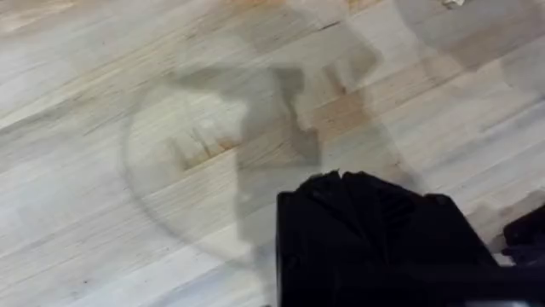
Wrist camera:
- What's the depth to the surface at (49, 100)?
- 37.0 cm, roughly.
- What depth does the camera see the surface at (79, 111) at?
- I'd estimate 37.5 cm.
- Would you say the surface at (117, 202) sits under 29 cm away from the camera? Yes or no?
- no
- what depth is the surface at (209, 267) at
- Around 42.2 cm.
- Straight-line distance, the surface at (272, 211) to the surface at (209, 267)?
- Around 11.4 cm.
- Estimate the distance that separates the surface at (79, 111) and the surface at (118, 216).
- I get 13.8 cm.
